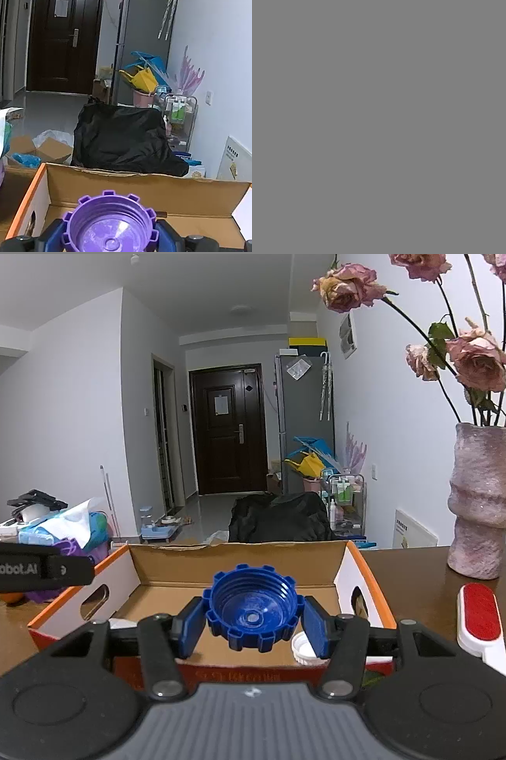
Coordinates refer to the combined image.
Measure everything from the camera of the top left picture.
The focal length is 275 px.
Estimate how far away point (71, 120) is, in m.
3.25
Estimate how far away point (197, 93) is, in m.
1.96
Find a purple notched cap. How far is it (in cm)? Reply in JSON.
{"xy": [110, 233], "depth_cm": 15.0}
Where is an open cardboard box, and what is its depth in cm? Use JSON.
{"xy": [149, 183], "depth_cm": 40.0}
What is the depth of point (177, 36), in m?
2.48
